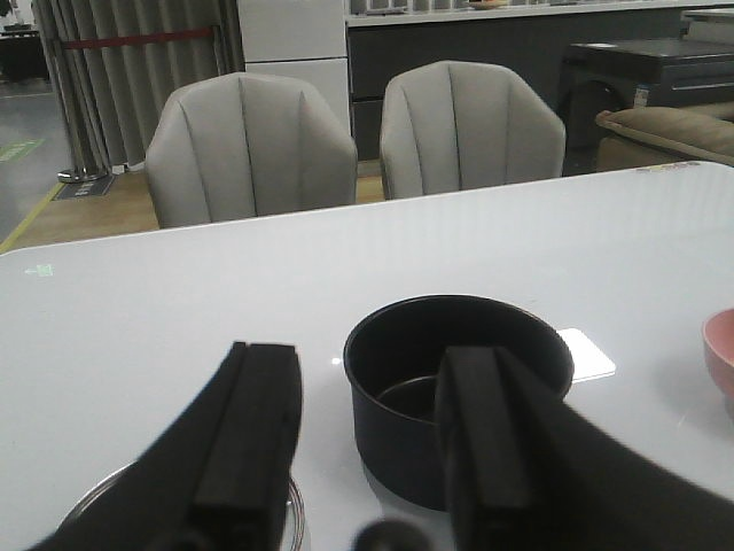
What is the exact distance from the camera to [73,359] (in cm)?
59.1

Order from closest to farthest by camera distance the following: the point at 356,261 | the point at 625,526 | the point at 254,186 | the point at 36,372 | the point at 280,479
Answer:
the point at 625,526, the point at 280,479, the point at 36,372, the point at 356,261, the point at 254,186

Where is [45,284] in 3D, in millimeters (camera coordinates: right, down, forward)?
(-425, 45, 747)

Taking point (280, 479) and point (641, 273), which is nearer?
point (280, 479)

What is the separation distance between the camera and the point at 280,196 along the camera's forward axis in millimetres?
1379

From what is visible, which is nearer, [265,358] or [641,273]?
[265,358]

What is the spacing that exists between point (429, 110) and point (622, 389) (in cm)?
101.0

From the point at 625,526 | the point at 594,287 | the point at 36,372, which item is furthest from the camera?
the point at 594,287

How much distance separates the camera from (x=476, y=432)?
3.65 inches

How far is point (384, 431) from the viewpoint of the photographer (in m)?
0.39

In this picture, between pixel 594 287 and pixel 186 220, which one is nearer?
pixel 594 287

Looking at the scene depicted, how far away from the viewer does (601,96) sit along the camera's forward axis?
2.07 m

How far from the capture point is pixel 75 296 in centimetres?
71.3

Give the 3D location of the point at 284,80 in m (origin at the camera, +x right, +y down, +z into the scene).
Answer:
(-0.201, -0.409, 1.367)

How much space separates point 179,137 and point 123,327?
0.72 meters

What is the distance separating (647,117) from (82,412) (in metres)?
1.71

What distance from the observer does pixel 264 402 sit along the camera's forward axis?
0.09 meters

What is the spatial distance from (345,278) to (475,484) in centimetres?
64.4

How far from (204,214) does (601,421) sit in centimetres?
104.9

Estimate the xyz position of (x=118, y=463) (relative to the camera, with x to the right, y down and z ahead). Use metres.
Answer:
(-0.201, 0.172, 0.458)

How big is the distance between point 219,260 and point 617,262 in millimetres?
536

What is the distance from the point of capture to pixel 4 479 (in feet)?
1.47

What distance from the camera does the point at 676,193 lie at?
95.1 cm
